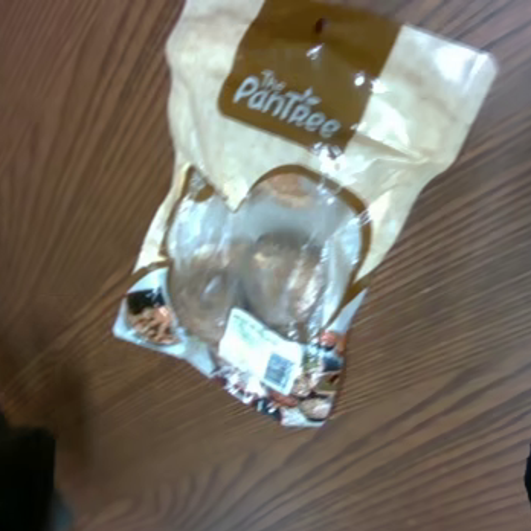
In 3D, how far are the fingertips from the white barcode sticker?
A: 0.189 m
B: 0.356 m
Answer: A
Can you tell me the distance from the gripper's fingers to the crinkled plastic bag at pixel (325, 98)?
A: 0.170 m
B: 0.100 m
Answer: A
